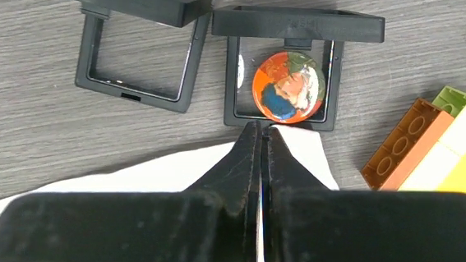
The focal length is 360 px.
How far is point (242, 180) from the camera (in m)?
0.086
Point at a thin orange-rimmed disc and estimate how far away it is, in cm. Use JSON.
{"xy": [289, 79], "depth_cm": 21.2}
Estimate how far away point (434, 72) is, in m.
0.227
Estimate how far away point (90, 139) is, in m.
0.231
